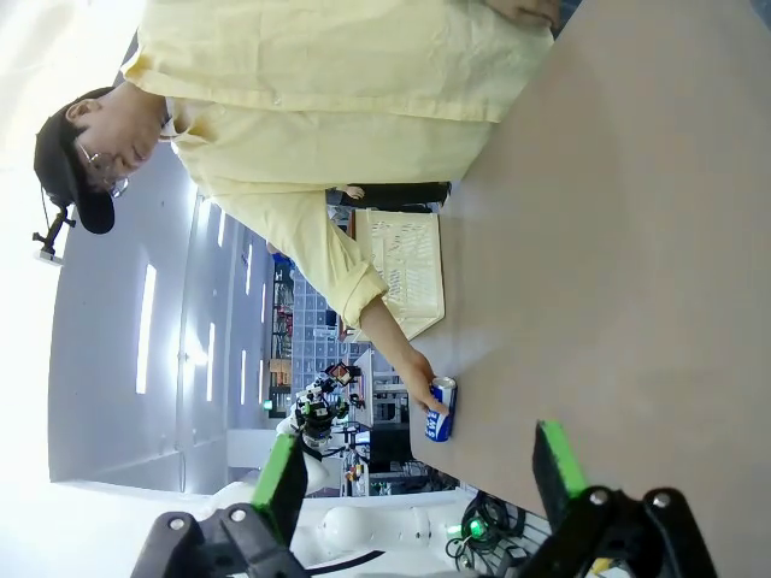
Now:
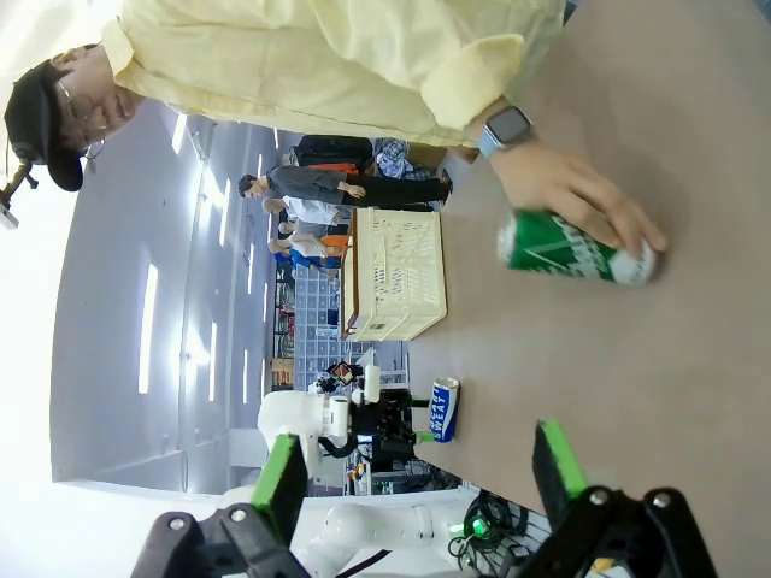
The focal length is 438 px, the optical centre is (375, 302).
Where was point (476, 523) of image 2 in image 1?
[473, 524]
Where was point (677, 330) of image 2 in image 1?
[672, 332]
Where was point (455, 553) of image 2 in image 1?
[453, 554]
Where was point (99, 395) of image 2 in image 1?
[97, 396]
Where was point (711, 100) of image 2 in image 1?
[707, 103]
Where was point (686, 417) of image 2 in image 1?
[681, 418]
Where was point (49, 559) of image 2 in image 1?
[48, 559]
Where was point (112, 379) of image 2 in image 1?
[110, 380]
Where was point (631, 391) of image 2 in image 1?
[627, 393]
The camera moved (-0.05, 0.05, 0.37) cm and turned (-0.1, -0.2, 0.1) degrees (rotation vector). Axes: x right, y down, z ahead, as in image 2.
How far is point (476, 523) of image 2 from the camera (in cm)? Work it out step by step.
Same point in image 1: (473, 524)
Lens distortion: too large to triangulate
Estimated depth ≈ 89.8 cm
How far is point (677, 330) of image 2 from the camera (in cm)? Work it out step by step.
Same point in image 1: (672, 332)
Lens distortion: too large to triangulate
Estimated depth ≈ 32.8 cm
